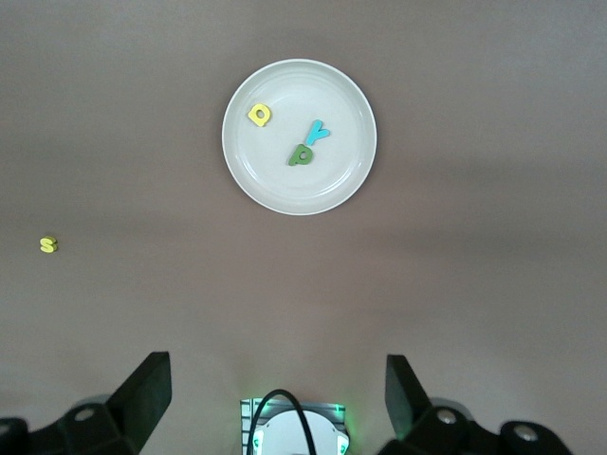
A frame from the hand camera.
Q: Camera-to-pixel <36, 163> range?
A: 20 in
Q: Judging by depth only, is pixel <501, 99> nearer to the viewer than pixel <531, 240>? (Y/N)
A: Y
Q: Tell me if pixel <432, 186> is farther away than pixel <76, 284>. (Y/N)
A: N
